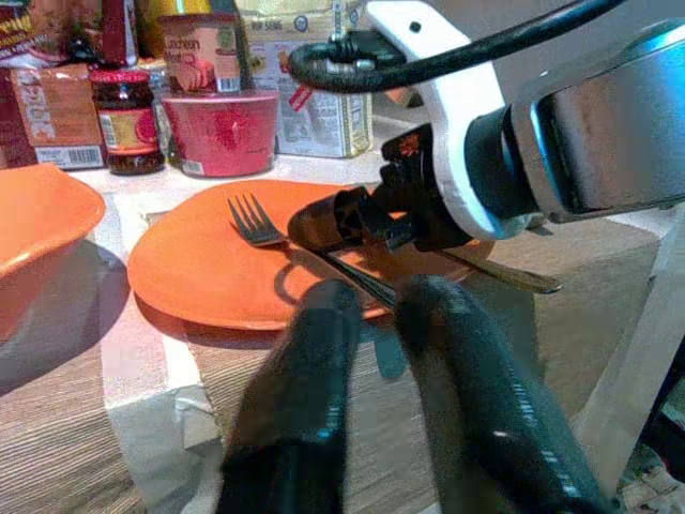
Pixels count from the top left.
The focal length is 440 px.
* **the surface at (170,255) depth from viewpoint:** 25 cm.
* **distance from the surface at (47,56) to the surface at (632,282):** 58 cm.
* **excess range of the surface at (632,282) relative to the surface at (32,384):** 15 cm.
* **distance the surface at (170,255) to the surface at (279,49):** 34 cm.
* **the surface at (279,49) compared to the surface at (408,321), nearer:** The surface at (408,321).
* **the surface at (566,121) distance from viewpoint:** 14 cm.
* **the surface at (47,56) camera distance:** 45 cm.
* **the surface at (408,321) to the surface at (566,121) dist:** 9 cm.
